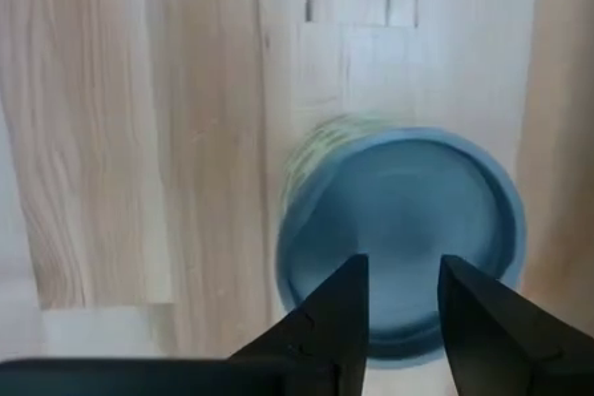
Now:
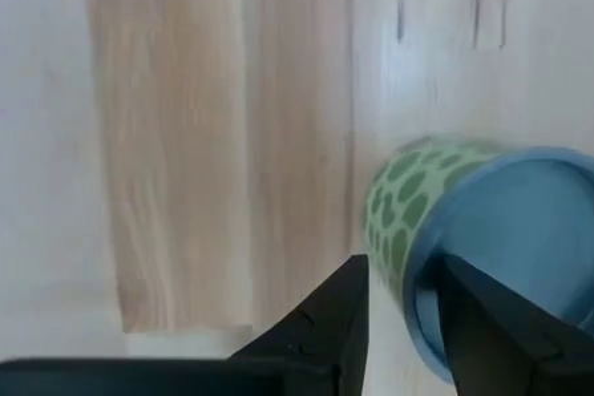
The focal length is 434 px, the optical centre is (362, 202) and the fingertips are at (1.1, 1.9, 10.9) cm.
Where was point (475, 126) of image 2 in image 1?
[389, 108]
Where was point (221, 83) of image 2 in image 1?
[124, 67]
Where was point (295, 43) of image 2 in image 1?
[200, 21]
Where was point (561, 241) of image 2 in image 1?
[450, 223]
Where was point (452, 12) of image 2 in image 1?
out of view
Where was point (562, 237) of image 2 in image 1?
[451, 220]
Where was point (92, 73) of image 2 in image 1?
out of view
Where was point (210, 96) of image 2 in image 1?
[115, 78]
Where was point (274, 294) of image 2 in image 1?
[191, 272]
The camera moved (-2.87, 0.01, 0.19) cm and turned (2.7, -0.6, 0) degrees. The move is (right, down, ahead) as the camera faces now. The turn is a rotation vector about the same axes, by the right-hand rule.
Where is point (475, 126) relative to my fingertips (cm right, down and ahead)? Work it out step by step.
In image 1: (389, 108)
Lens distortion: small
Without the rotation = (389, 108) rotated by (-2.7, 0.6, 0) degrees = (393, 129)
Disparity in x = 393 - 475 = -82 px
Pixels from centre = 393 - 362 = 31 px
Depth = (focal length * move right - pixels from centre * move ahead) / disparity = (434 * (-2.87) - 31 * 0.19) / (-82) = (-1245.58 - 5.89) / (-82) = -1251.47 / (-82) = 15.3 cm
Right of the camera = (x - centre x) * depth / focal length = (475 - 362) * 15.3 / 434 = 4.0 cm
Down from the camera = (y - centre y) * depth / focal length = (126 - 202) * 15.3 / 434 = -2.7 cm
From the fingertips = (right, down, depth) - fingertips = (4.0, -2.7, 15.3) - (1.1, 1.9, 10.9) = (2.9, -4.6, 4.4) cm
Between the fingers? no
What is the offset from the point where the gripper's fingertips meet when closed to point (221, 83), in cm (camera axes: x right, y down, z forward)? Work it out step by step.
In image 1: (124, 67)
Lens distortion: small
Without the rotation = (124, 67) rotated by (-2.7, 0.6, 0) degrees = (133, 90)
Disparity in x = 133 - 221 = -88 px
Pixels from centre = 133 - 362 = -229 px
Depth = (focal length * move right - pixels from centre * move ahead) / disparity = (434 * (-2.87) - (-229) * 0.19) / (-88) = (-1245.58 - (-43.51)) / (-88) = -1202.07 / (-88) = 13.7 cm
Right of the camera = (x - centre x) * depth / focal length = (221 - 362) * 13.7 / 434 = -4.5 cm
Down from the camera = (y - centre y) * depth / focal length = (83 - 202) * 13.7 / 434 = -3.8 cm
From the fingertips = (right, down, depth) - fingertips = (-4.5, -3.8, 13.7) - (1.1, 1.9, 10.9) = (-5.6, -5.7, 2.8) cm
Between the fingers? no
